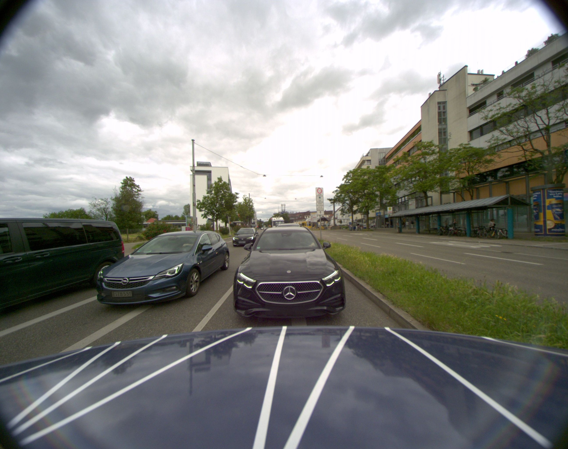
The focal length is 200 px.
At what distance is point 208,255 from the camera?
203 inches

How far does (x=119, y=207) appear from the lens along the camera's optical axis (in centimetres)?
4565

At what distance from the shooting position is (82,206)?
40.2 metres

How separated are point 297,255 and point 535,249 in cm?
1759

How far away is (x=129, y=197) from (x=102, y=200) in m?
4.96

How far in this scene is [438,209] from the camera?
73.1 ft

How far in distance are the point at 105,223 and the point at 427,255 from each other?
57039 mm

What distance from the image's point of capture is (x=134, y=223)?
4743 cm

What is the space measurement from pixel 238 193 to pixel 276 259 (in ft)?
89.7

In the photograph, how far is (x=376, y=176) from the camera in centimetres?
3666

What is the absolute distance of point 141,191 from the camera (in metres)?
56.0

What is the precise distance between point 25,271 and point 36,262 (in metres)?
0.25

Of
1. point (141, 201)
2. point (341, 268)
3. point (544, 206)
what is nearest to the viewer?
point (341, 268)

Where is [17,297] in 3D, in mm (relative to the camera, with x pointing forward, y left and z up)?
(3656, 4899, -1300)

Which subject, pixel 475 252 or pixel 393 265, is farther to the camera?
pixel 475 252

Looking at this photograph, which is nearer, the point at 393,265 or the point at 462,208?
the point at 393,265

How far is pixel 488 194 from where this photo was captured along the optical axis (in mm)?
26679

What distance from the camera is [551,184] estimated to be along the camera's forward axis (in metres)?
17.1

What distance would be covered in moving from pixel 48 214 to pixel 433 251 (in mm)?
58572

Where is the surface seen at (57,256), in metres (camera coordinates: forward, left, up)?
(4.31, 4.92, -0.63)

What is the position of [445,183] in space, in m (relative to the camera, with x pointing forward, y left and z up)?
(23.89, -19.18, 5.21)

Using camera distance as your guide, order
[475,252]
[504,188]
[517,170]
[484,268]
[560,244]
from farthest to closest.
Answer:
1. [517,170]
2. [504,188]
3. [560,244]
4. [475,252]
5. [484,268]

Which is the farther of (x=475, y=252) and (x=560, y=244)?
(x=560, y=244)
